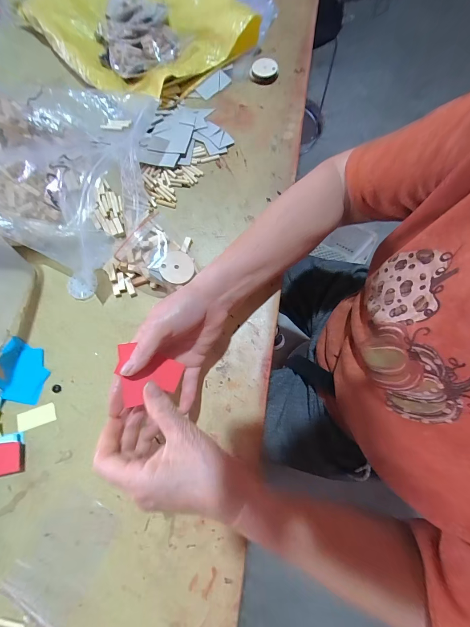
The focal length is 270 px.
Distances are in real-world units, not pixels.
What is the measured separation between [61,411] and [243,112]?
1.721 ft

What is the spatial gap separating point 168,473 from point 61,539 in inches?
7.71

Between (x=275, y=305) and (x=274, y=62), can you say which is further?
(x=274, y=62)

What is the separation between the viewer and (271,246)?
0.997 ft

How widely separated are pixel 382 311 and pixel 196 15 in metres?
0.589

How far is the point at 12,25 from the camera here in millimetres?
505

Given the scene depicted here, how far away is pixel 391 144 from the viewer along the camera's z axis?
0.924 feet

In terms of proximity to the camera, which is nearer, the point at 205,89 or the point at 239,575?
the point at 239,575

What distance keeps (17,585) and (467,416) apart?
459mm

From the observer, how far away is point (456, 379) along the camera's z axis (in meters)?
0.209

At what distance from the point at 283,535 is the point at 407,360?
19.3cm

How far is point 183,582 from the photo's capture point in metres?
0.279

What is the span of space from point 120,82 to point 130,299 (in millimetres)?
365

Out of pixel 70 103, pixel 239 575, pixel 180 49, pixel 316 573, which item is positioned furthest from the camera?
pixel 180 49

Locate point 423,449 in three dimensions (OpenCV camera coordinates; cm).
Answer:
(15.7, 11.3, 22.6)

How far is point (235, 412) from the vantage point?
320 mm

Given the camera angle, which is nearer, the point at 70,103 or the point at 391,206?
the point at 391,206

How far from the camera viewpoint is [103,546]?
29.2cm

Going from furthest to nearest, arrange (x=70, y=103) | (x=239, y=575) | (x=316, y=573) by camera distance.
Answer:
(x=70, y=103), (x=239, y=575), (x=316, y=573)

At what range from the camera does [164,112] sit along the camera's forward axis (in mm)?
440

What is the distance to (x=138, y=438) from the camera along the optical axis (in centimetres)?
26.7

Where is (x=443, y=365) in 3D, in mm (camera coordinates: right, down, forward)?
(169, 42, 220)

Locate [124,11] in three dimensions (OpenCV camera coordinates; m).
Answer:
(-0.181, -0.495, 0.445)
